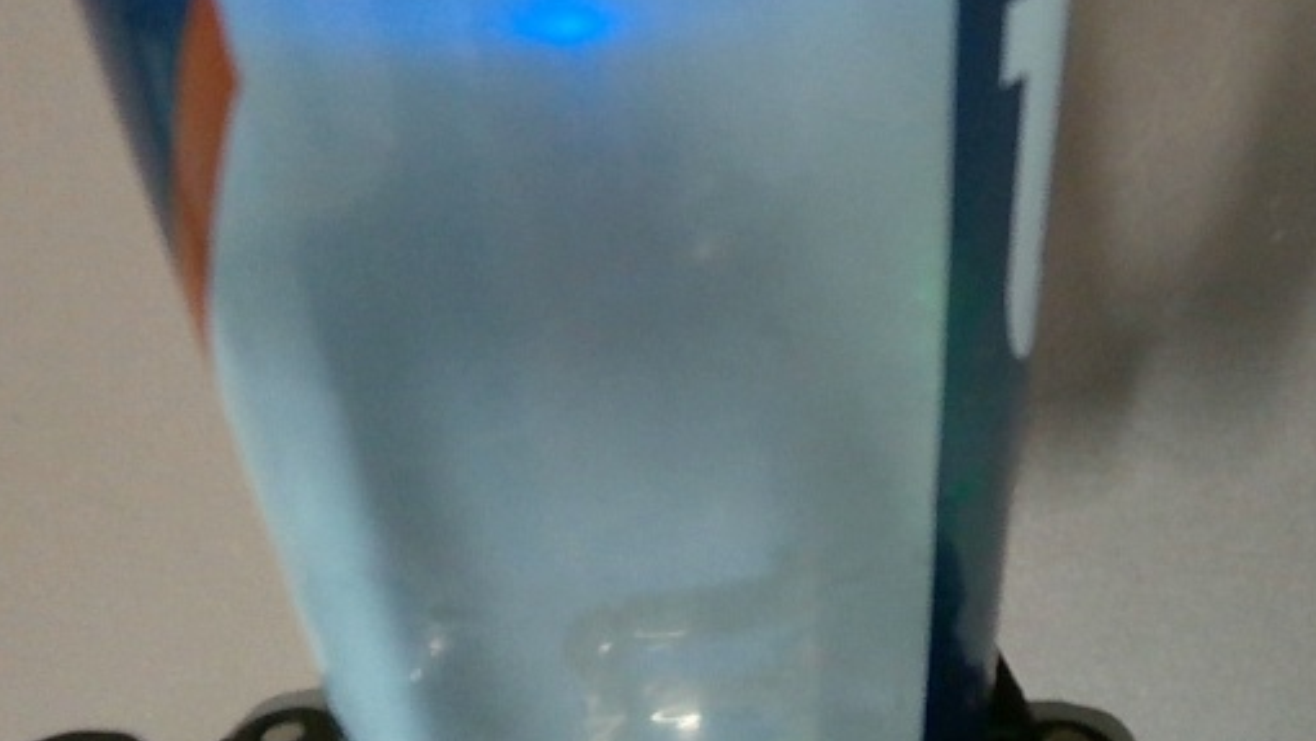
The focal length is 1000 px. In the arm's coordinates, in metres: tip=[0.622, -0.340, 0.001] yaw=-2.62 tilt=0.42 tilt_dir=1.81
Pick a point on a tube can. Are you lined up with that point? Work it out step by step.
Tube can: at (633, 300)
Spot straight below the gripper: (715, 622)
Offset right in the image ≈ 0.000 m
Offset up in the image ≈ 0.081 m
Image right, in the arm's axes = (cos(yaw), sin(yaw)) = (cos(-2.62), sin(-2.62)) = (-0.867, -0.498)
Image up, in the arm's axes = (-sin(yaw), cos(yaw)) = (0.498, -0.867)
Move = offset right × image right + offset up × image up = 0.000 × (-0.867, -0.498) + 0.081 × (0.498, -0.867) = (0.040, -0.070) m
Target = tip + move = (0.622, -0.340) + (0.040, -0.070) = (0.662, -0.410) m
Distance to move = √(0.040² + (-0.070)²) = 0.081 m
Lined up (within 0.02 m)? 0.081 ≥ 0.02, so no
